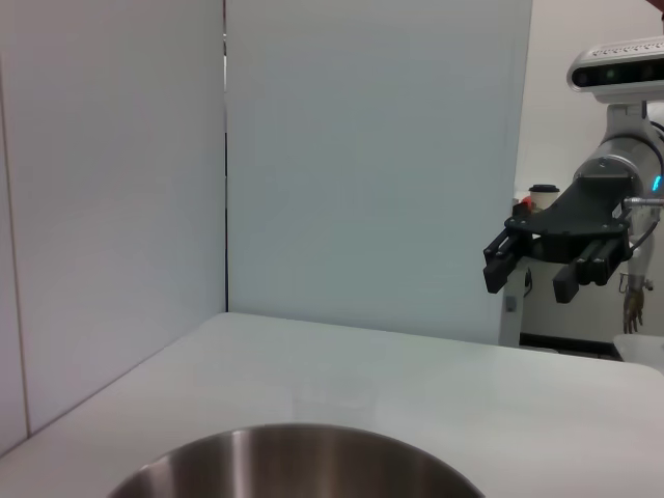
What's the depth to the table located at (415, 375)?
around 73.6 cm
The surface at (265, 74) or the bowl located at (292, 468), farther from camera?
the surface at (265, 74)
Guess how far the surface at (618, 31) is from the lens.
around 243.8 cm
